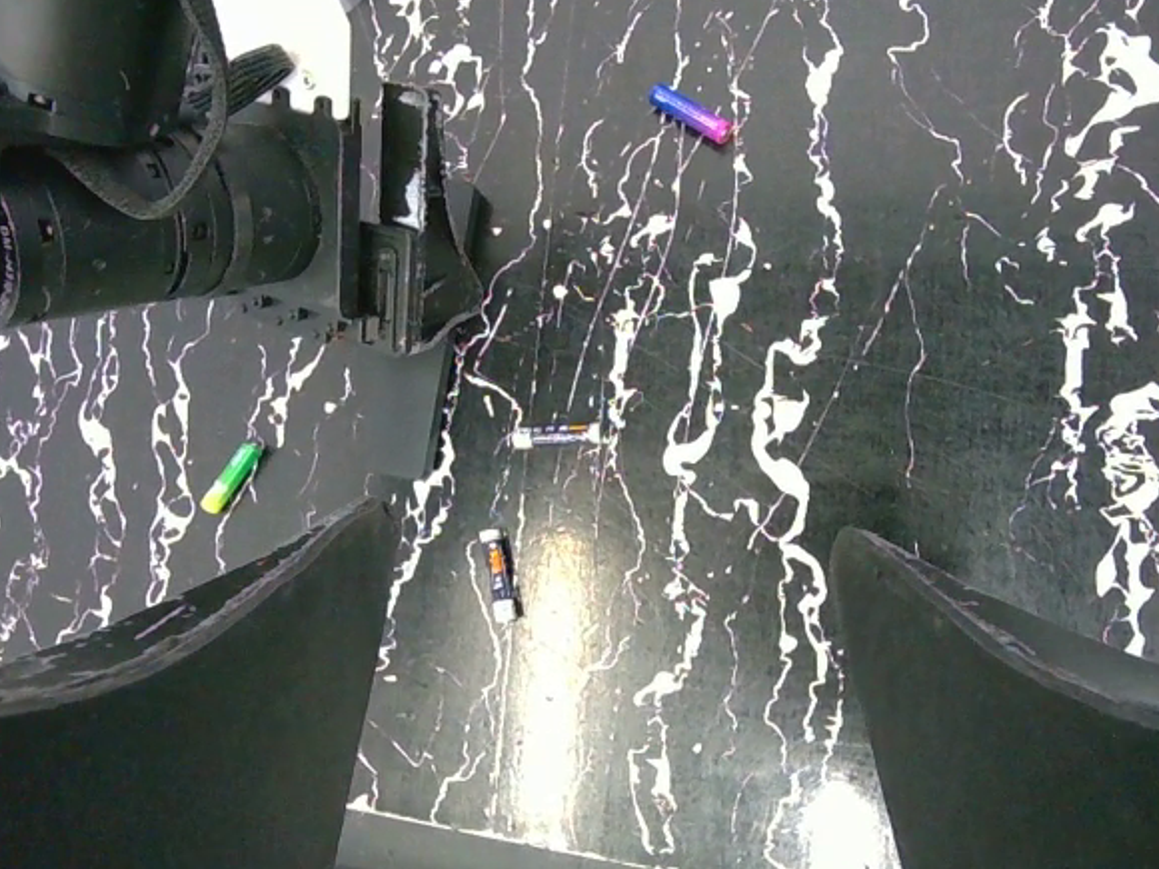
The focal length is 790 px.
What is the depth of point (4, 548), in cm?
45.8
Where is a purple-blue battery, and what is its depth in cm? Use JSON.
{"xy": [664, 96], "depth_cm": 36.8}
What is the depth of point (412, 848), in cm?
37.0
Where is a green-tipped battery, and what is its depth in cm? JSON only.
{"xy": [242, 464], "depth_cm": 40.9}
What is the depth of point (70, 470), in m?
0.451
